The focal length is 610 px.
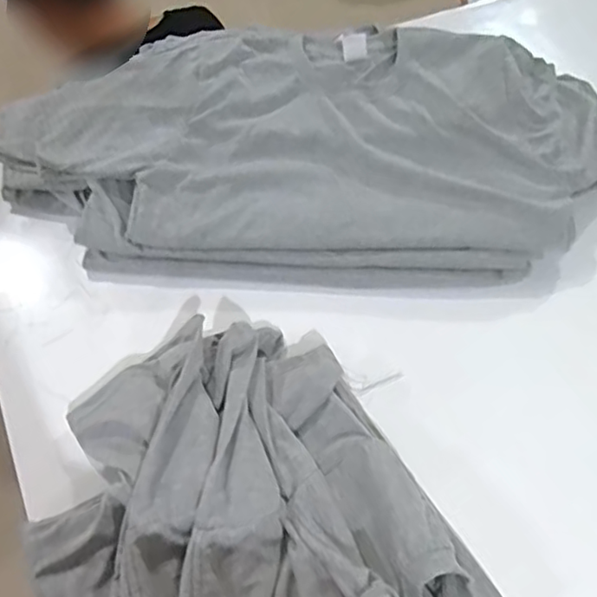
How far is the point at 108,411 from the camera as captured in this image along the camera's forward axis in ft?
1.972

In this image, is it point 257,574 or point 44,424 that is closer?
point 257,574

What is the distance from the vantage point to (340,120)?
761 mm

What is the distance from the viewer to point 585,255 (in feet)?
2.524

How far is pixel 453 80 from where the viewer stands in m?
0.764

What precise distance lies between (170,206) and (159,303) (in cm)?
11.2

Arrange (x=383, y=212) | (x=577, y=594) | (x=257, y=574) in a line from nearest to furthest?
(x=257, y=574) → (x=577, y=594) → (x=383, y=212)

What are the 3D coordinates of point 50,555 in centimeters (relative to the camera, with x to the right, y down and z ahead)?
(-21.5, 22.3, 52.8)

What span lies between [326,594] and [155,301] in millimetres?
358

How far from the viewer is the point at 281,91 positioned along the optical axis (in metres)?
0.768

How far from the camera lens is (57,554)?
529mm

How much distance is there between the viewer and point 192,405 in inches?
23.06

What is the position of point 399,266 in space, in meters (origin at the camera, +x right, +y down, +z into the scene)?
(0.116, -0.037, 0.712)

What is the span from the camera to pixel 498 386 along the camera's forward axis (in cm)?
69.0

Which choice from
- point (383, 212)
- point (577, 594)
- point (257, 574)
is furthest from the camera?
point (383, 212)

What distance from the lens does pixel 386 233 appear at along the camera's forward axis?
712mm

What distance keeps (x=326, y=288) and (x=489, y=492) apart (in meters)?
0.276

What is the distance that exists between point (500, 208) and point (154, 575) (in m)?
0.532

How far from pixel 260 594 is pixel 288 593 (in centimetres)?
2.4

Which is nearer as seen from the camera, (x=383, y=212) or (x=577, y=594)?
(x=577, y=594)

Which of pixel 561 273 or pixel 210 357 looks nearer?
pixel 210 357

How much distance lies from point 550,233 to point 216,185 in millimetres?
398

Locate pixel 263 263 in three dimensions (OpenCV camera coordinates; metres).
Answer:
(-0.040, -0.040, 0.709)
